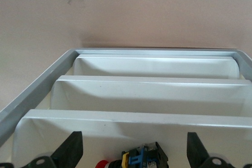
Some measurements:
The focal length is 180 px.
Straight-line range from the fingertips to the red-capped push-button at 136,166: 3.2 cm.
